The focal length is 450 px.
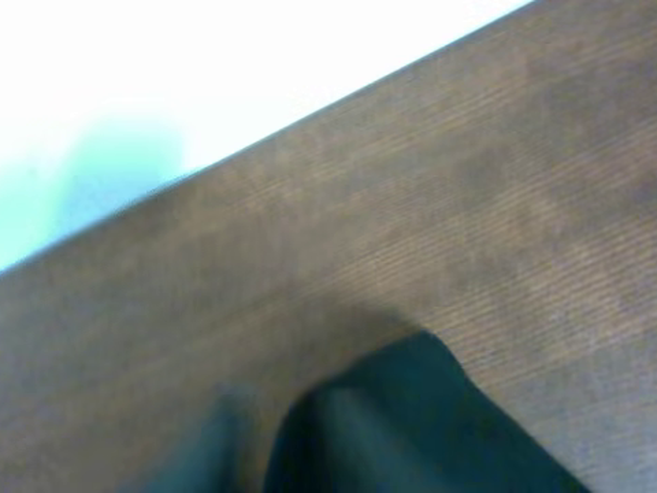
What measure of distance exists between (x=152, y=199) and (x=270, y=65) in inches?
3.87

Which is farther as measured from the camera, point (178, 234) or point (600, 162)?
point (178, 234)

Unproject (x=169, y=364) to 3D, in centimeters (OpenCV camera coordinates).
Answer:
(-7.5, 5.6, 20.2)

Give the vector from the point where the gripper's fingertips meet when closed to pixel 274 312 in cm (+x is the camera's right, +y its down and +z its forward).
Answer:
(-1.5, -0.5, 10.4)

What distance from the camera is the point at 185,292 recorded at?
0.21m

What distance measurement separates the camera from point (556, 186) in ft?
0.61

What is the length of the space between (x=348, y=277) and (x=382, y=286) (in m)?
0.01

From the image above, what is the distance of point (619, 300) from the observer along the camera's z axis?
0.17 metres

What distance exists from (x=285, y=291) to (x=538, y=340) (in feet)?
0.33

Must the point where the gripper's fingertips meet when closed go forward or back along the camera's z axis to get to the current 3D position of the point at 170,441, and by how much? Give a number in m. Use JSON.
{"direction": "back", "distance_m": 0.030}

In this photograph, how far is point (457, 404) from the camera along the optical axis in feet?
0.55

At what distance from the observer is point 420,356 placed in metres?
0.18

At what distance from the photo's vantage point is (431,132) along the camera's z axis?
0.21 m

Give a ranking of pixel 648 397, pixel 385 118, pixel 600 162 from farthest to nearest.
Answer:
1. pixel 385 118
2. pixel 600 162
3. pixel 648 397

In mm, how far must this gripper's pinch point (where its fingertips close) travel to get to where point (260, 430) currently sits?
101

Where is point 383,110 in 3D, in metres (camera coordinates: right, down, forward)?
(0.026, -0.065, 0.215)

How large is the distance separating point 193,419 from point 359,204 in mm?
144

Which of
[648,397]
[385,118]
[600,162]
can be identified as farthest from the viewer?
[385,118]

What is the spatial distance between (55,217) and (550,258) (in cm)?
23.2

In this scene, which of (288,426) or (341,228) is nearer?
(288,426)

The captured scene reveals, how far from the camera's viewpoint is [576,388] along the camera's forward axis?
0.540ft

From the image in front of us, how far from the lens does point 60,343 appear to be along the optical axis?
0.22 metres

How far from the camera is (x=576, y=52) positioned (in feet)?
0.66

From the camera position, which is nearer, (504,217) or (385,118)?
(504,217)

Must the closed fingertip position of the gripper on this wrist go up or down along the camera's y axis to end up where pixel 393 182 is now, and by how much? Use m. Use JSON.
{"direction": "up", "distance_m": 0.063}

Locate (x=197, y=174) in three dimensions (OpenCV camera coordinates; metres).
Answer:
(-0.070, -0.038, 0.230)

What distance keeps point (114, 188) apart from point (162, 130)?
4.6cm
